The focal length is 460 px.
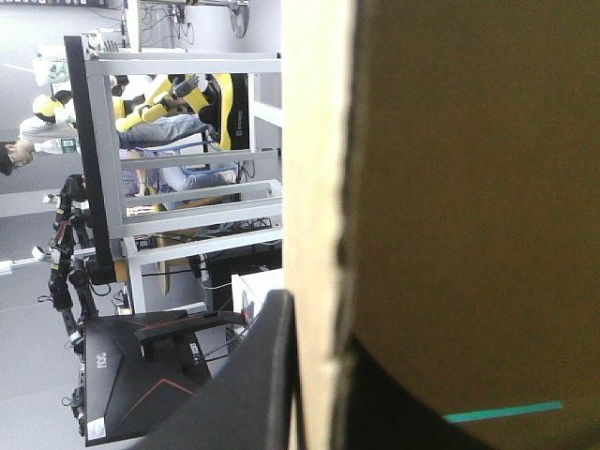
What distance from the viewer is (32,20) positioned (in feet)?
13.507

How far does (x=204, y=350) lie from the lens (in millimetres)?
1790

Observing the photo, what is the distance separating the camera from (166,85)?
10.617ft

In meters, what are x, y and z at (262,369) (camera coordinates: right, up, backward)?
(-0.006, -0.029, -0.080)

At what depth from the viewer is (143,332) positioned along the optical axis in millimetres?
1527

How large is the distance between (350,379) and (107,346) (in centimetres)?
160.1

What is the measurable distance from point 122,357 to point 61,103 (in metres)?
1.723

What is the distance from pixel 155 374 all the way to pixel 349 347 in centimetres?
147.9

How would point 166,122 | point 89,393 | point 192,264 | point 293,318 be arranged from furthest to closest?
point 166,122 → point 192,264 → point 89,393 → point 293,318

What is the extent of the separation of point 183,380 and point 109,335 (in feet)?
1.061

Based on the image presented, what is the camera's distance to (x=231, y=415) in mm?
66

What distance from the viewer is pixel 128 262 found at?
1.767 m

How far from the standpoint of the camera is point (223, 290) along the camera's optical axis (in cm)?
214.8

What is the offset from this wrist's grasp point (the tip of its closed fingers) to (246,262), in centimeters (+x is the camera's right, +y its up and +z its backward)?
(-23.9, -25.7, -207.9)

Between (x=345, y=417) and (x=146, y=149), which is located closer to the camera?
(x=345, y=417)

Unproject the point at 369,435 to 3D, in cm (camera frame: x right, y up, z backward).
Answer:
(1.0, -3.0, -6.0)

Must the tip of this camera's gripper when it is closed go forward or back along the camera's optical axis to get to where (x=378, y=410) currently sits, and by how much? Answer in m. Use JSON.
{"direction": "back", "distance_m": 0.053}

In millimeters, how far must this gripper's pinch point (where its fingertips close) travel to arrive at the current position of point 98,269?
1669

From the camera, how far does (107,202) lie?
1604mm

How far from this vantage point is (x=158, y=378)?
1.395 meters

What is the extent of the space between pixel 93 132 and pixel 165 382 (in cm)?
80.1

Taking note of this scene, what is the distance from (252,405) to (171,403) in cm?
139.9

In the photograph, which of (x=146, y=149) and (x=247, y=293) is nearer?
(x=247, y=293)

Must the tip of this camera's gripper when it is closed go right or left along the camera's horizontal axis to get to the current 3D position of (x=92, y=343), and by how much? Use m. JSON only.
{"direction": "left", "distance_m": 0.652}

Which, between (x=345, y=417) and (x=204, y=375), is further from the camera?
(x=204, y=375)

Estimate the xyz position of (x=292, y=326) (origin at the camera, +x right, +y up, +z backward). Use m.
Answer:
(-0.001, -0.027, -0.099)

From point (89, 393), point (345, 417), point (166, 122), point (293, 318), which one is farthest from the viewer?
point (166, 122)
